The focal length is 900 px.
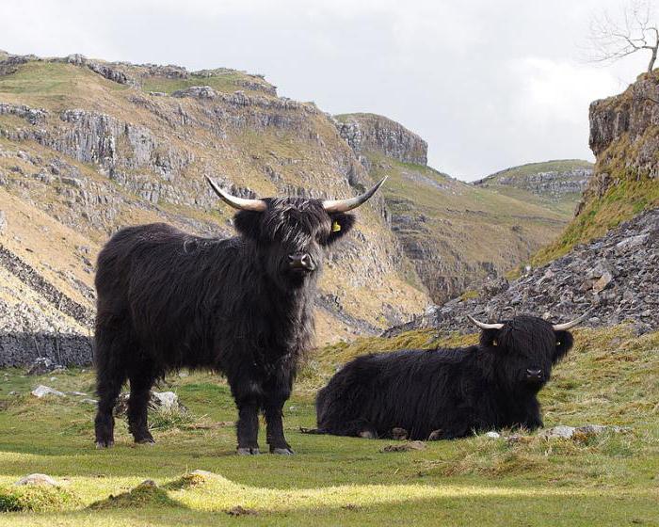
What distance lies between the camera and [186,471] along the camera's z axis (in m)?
7.58

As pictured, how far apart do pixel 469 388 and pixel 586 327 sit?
822 cm

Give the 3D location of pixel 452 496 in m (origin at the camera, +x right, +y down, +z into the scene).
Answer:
(0.97, 1.84, 7.11)

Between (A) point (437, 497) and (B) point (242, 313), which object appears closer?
(A) point (437, 497)

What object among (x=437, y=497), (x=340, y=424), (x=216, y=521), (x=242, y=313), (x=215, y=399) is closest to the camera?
(x=216, y=521)

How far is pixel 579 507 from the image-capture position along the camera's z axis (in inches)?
261

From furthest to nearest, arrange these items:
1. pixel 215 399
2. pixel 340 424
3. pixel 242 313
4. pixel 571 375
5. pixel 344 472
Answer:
pixel 215 399, pixel 571 375, pixel 340 424, pixel 242 313, pixel 344 472

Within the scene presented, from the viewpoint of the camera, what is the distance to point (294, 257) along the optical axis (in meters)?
9.80

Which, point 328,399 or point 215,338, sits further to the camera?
point 328,399

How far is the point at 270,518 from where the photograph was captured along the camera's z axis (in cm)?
617

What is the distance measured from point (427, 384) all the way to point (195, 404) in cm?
795

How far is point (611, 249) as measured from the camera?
77.7 ft

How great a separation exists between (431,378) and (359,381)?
1.23 metres

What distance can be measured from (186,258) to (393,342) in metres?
15.3

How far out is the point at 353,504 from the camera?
264 inches

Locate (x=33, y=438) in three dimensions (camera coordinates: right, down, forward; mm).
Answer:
(-4271, 2519, 12992)

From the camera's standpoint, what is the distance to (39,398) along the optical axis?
1866 centimetres

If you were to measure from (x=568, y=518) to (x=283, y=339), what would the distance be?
472 centimetres

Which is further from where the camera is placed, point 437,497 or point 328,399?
point 328,399

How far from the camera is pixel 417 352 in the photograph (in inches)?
546

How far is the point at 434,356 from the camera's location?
44.5 ft

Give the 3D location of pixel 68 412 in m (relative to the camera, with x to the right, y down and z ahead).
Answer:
(-4.90, 2.80, 16.91)

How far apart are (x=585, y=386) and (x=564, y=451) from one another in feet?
22.9
